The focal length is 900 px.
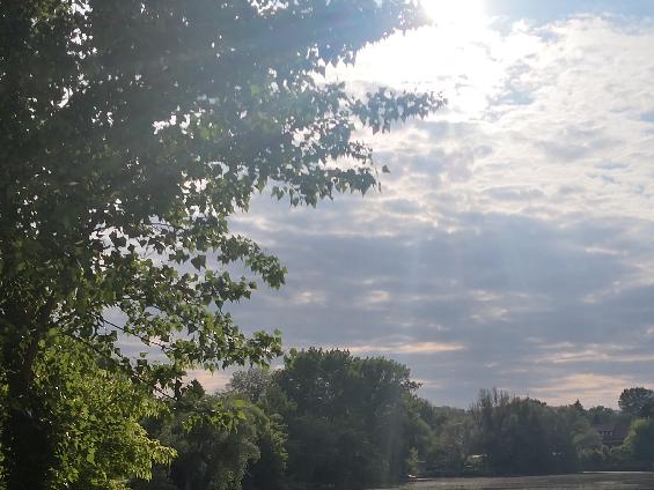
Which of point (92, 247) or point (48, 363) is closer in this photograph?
point (92, 247)

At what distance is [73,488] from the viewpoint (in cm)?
1280

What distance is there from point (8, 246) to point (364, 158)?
3.74 meters

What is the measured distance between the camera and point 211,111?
9590mm

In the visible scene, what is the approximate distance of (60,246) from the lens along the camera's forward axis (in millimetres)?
8785

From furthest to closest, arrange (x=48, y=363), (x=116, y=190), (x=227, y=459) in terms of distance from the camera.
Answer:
(x=227, y=459)
(x=48, y=363)
(x=116, y=190)

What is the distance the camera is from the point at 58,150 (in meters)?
8.72

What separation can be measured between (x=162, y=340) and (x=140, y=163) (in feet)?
10.3

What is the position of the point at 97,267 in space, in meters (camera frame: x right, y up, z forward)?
(-2.44, -0.24, 9.98)

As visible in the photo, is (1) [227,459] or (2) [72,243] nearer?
(2) [72,243]

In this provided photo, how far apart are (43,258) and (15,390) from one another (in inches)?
119

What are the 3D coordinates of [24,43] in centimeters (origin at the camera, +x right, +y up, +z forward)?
(-297, 200, 925)

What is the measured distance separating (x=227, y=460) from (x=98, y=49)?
61.7 m

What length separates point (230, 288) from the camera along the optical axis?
10876 mm

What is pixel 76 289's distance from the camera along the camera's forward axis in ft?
31.8

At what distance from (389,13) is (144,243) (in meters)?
3.71

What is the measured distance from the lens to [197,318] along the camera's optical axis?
1107 centimetres

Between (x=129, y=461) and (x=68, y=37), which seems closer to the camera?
(x=68, y=37)

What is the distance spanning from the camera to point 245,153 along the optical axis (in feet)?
31.8

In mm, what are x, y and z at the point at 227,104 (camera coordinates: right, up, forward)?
(-1030, 1477, 9597)

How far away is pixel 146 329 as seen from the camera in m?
11.5

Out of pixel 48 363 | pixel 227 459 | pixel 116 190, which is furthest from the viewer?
pixel 227 459

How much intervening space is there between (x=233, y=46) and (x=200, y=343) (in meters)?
3.71
